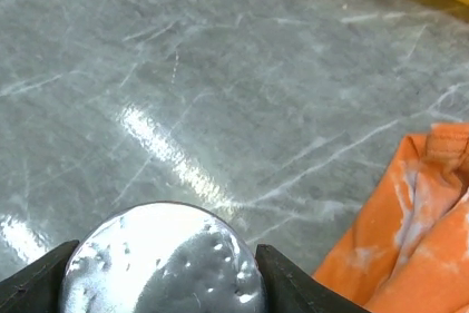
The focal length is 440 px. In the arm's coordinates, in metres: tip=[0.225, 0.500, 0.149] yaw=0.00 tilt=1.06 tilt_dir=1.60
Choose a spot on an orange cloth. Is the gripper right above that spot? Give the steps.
Orange cloth: at (432, 255)
Going straight down, the gripper lands at: (166, 255)
Error right in the image: about 0.129 m
Error up in the image: about 0.005 m
Image right, in the arm's axes = (cos(yaw), sin(yaw)) = (cos(0.00), sin(0.00)) = (1.000, 0.000)
Image up, in the arm's axes = (-sin(yaw), cos(yaw)) = (0.000, 1.000)
Move = error right * image right + error up * image up = 0.129 * (1.000, 0.000) + 0.005 * (0.000, 1.000) = (0.129, 0.005) m
New position = tip + move = (0.225, 0.500) + (0.129, 0.005) = (0.354, 0.505) m
Distance to move = sqrt(0.129^2 + 0.005^2) = 0.129 m
Lined up (within 0.02 m)? 0.129 >= 0.02, so no
